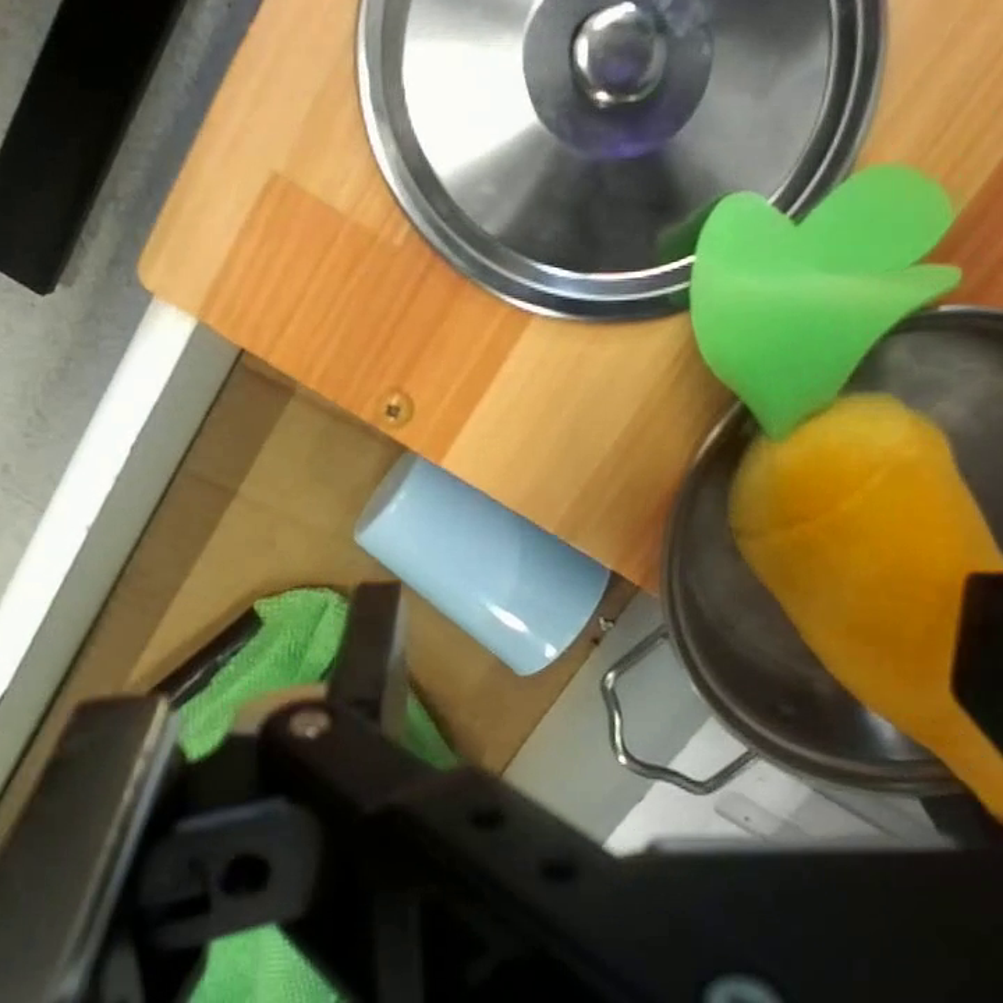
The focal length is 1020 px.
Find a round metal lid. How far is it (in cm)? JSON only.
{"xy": [571, 116], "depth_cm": 19.8}
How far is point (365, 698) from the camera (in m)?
0.12
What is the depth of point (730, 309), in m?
0.18
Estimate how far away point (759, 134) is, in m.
0.20
